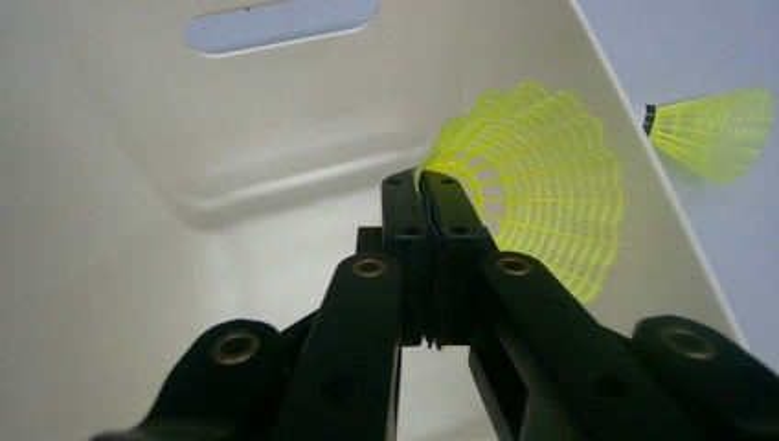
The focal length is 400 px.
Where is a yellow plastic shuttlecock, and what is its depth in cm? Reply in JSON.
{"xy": [710, 133], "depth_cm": 25.5}
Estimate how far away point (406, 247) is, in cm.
8.9
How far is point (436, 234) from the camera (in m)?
0.093
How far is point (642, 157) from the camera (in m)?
0.121
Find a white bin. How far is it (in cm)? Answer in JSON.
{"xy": [195, 166], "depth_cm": 23.3}
